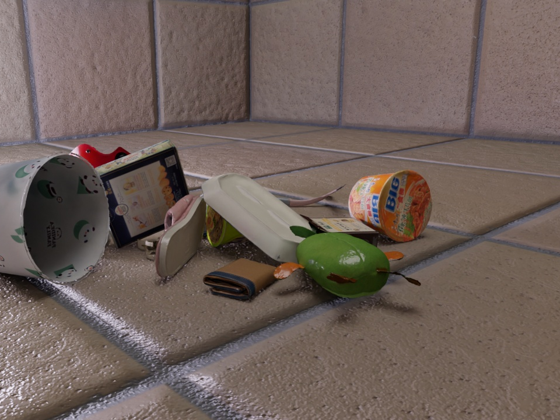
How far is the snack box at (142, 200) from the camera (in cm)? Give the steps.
Edge pixels: (109, 214), (186, 183)
Actual span ≈ 17.1 cm
Span in pixels = √((186 − 109)² + (214 − 183)²) = 83 px
Focal length ≈ 540 px
Distance = focal length × actual span / span in pixels = 540 × 17.1 / 83 = 111.3 cm
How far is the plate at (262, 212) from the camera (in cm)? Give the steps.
Edge pixels: (202, 184), (297, 260)
Actual span ≈ 23.9 cm
Span in pixels = √((297 − 202)² + (260 − 184)²) = 122 px
Distance = focal length × actual span / span in pixels = 540 × 23.9 / 122 = 105.8 cm
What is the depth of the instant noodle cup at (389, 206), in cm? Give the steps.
Edge pixels: (348, 206), (432, 206)
Actual span ≈ 18.0 cm
Span in pixels = 432 − 348 = 84 px
Distance = focal length × actual span / span in pixels = 540 × 18.0 / 84 = 115.7 cm
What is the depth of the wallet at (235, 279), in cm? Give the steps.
Edge pixels: (213, 294), (273, 266)
Actual span ≈ 11.1 cm
Span in pixels = √((273 − 213)² + (294 − 266)²) = 66 px
Distance = focal length × actual span / span in pixels = 540 × 11.1 / 66 = 90.8 cm
